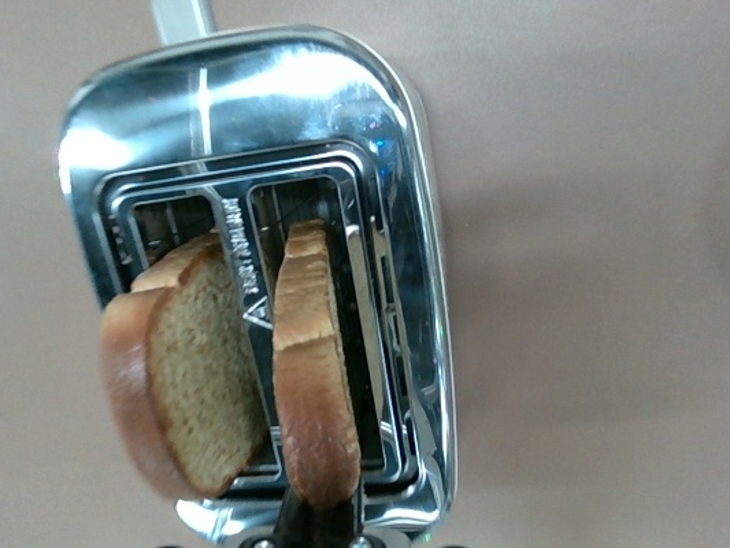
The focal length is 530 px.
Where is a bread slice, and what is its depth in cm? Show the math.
Location: (181, 385)
Edge pixels: (153, 267), (208, 496)
Size in the image = √((208 − 153)² + (496 − 267)²) = 236 px
True size ≈ 9.9 cm
Depth = focal length × true size ÷ size in the image = 530 × 9.9 ÷ 236 = 22.2 cm
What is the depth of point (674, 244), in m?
0.370
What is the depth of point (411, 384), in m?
0.232
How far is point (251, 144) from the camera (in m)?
0.200
